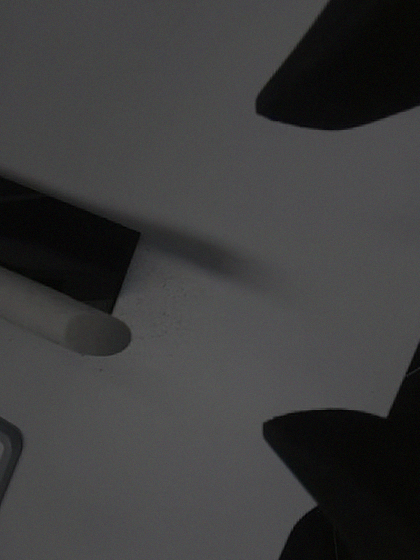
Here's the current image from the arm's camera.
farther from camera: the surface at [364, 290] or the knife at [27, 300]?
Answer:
the surface at [364, 290]
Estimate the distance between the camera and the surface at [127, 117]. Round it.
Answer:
36 cm
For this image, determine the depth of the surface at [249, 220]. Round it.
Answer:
34 cm
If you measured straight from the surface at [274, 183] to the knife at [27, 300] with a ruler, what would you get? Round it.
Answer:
18 cm
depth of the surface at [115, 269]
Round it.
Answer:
36 cm
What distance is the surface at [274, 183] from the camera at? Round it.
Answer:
34 cm
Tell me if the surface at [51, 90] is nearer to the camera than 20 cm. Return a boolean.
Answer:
false
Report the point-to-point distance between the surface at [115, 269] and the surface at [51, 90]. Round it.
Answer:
14 cm
